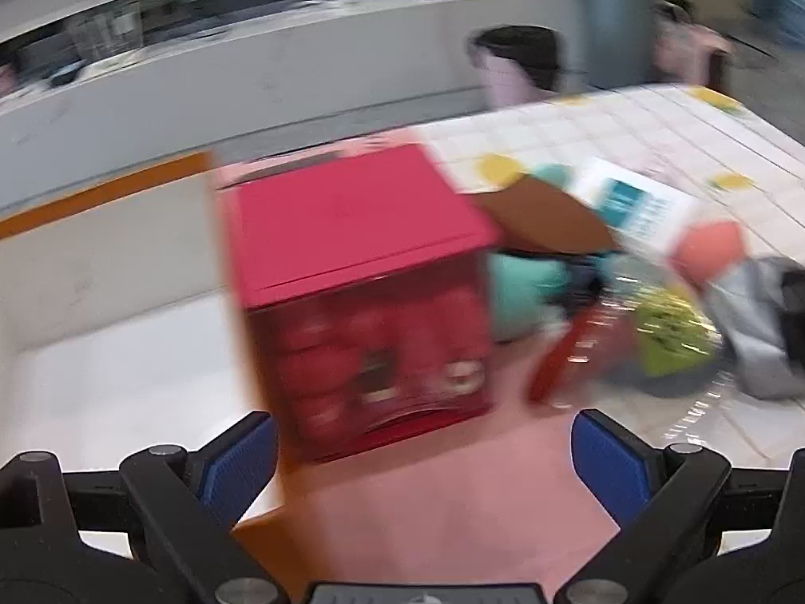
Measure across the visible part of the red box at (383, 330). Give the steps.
Physical span ≈ 16.2 cm
Edges: (338, 158), (412, 435)
Span in pixels = √((412 - 338)² + (435 - 158)²) = 287 px
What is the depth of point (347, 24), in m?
1.589
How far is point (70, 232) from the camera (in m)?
0.361
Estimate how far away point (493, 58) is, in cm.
146.4
